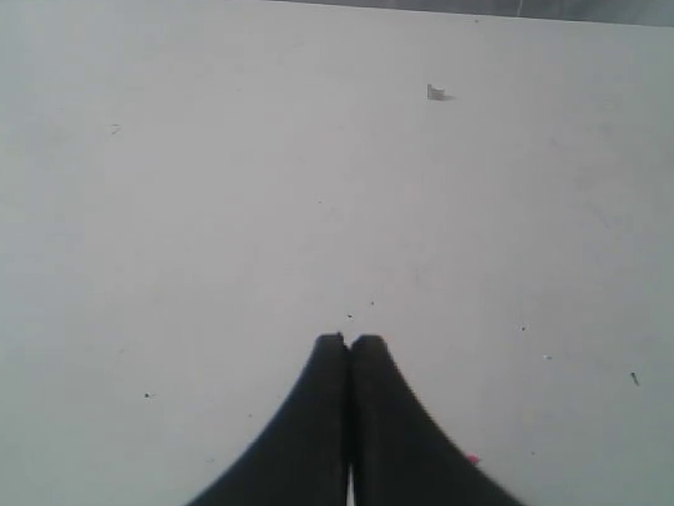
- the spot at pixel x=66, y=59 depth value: 0.560 meters
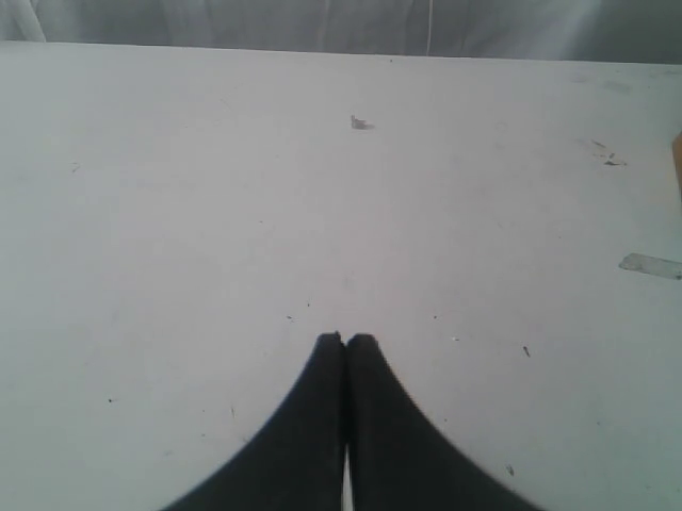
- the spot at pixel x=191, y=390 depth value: 0.279 meters
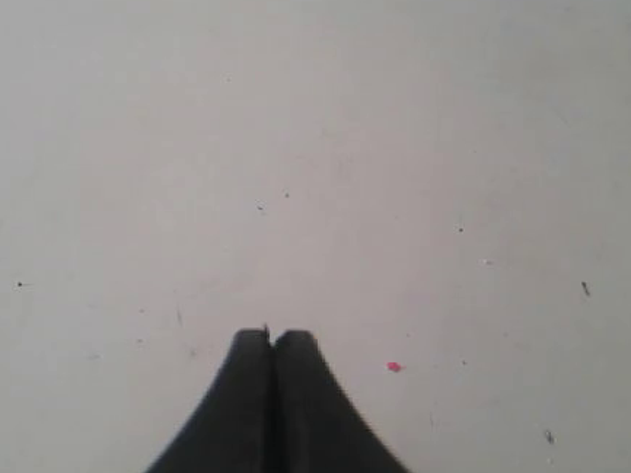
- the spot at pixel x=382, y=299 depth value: 0.296 meters
